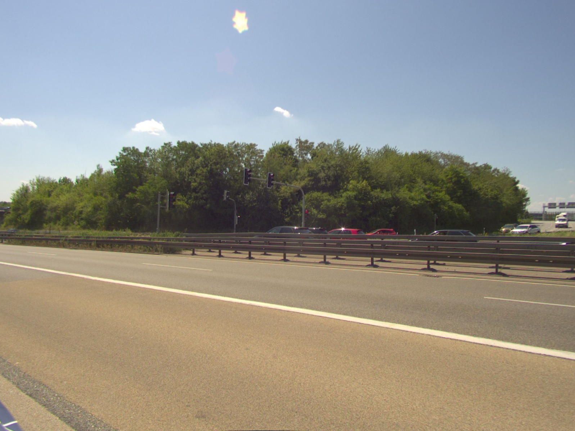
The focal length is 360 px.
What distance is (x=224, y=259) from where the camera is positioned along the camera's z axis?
688 inches

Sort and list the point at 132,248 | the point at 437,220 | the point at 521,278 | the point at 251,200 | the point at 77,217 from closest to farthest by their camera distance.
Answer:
the point at 521,278 → the point at 132,248 → the point at 251,200 → the point at 437,220 → the point at 77,217

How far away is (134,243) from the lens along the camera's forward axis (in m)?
21.7

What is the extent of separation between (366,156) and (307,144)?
11918 millimetres

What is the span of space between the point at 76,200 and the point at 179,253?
6522cm

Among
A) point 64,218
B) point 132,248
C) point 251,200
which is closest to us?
point 132,248

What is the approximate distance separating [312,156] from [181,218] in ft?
96.5

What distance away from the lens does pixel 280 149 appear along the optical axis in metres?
66.1

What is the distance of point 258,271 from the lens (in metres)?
12.1

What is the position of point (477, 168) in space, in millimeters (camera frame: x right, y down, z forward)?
(40158, -9706, 78664)

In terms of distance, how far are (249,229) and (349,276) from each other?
1750 inches

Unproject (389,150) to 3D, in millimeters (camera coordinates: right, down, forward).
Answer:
(20283, -12548, 72835)

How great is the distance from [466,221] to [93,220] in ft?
216

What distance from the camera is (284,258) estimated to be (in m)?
17.1

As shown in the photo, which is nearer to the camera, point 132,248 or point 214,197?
point 132,248

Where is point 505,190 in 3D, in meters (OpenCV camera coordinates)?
(43.15, -4.75, 73.99)

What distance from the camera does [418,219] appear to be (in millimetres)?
60516

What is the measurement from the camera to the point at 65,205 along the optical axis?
72.4 m

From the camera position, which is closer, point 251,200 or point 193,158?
point 251,200

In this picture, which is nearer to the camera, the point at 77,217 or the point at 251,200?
the point at 251,200

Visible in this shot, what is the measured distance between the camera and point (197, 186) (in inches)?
2212

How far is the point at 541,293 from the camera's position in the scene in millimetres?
8128

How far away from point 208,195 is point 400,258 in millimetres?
46788
